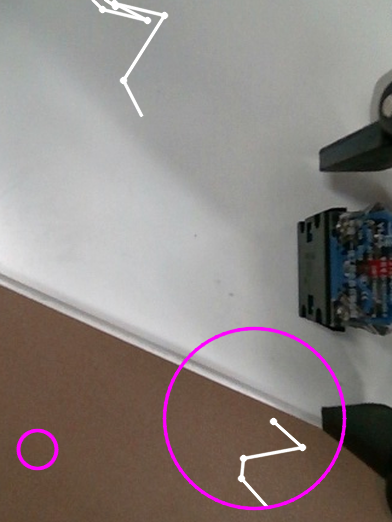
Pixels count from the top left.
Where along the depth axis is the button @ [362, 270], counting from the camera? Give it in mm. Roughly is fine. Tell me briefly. Somewhere near 151mm.
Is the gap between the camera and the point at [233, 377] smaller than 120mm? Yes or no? No.
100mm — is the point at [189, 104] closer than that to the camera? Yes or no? No.
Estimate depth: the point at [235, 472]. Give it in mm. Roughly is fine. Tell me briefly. About 193mm from the camera.
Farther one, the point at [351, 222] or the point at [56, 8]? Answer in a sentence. The point at [56, 8] is farther.
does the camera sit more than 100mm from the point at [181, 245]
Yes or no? Yes.
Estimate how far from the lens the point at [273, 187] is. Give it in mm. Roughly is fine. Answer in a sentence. The depth is 186mm.
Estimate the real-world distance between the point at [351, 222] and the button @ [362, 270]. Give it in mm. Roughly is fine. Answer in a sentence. That's roughly 15mm.
